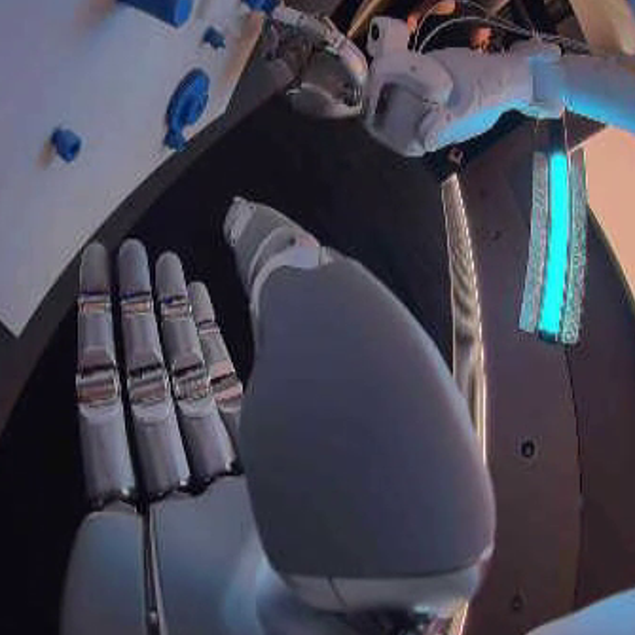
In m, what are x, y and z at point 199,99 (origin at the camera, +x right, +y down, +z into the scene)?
(-0.118, -0.188, 0.214)

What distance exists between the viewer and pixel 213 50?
19.7cm

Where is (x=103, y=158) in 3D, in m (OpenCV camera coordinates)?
(-0.168, -0.106, 0.142)

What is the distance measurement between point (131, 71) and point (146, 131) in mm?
81

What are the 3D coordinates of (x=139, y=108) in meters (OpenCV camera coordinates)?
(-0.143, -0.143, 0.151)

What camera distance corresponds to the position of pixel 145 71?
4.96 inches

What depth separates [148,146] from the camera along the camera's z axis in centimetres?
20.4

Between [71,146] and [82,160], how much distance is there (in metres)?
0.054

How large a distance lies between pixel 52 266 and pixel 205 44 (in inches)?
8.65

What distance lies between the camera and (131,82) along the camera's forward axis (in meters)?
0.121

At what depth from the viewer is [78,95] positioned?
80 mm

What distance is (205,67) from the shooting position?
0.208m

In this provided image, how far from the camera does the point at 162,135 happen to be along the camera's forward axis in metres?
0.216

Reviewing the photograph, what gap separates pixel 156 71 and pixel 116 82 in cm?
4.7

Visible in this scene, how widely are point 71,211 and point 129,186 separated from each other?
93 mm

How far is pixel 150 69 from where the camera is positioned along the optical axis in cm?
13.1

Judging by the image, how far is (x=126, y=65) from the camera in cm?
10.3
